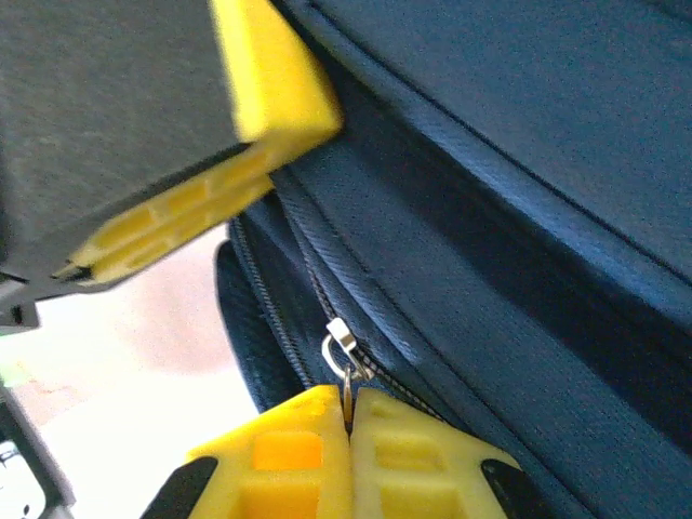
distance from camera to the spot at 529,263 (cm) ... 6
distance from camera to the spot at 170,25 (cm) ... 6
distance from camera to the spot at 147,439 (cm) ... 24
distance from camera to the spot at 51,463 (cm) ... 26
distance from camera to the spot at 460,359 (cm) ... 7
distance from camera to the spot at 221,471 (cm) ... 6
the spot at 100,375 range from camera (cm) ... 26
